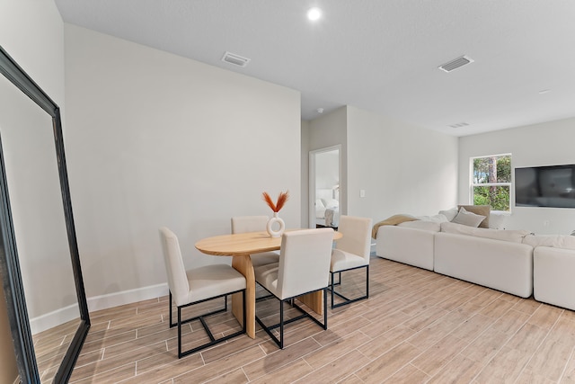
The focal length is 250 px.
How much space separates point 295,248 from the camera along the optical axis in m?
1.79

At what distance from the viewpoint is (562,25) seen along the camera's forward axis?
2.20m

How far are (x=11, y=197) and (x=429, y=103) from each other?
205 inches

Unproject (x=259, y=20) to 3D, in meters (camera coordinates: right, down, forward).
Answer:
(-0.26, -1.55, 2.22)

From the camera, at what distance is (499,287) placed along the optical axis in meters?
2.82

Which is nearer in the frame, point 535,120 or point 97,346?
point 97,346

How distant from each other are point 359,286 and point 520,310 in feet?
5.02

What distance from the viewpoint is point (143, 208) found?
8.64 feet

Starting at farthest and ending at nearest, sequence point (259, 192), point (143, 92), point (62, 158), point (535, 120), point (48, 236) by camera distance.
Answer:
point (535, 120) > point (259, 192) > point (143, 92) > point (62, 158) > point (48, 236)

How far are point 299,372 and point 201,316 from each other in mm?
1094

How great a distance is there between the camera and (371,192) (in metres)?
4.79

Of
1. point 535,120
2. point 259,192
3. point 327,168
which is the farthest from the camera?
point 327,168

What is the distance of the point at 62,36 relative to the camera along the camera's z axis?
2.25 meters

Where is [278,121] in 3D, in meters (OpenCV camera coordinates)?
(-0.12, -1.02, 3.58)

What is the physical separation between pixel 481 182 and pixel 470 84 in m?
4.30

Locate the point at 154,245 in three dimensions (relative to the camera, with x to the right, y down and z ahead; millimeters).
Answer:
(-1462, 591, 2689)

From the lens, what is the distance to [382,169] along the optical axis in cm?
496

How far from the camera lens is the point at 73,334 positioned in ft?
5.96

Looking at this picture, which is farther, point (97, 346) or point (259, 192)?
point (259, 192)

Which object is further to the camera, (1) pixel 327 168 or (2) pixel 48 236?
(1) pixel 327 168

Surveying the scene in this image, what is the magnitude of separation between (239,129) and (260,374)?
2.62 meters

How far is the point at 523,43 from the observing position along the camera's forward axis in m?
2.49

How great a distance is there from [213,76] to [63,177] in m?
1.90
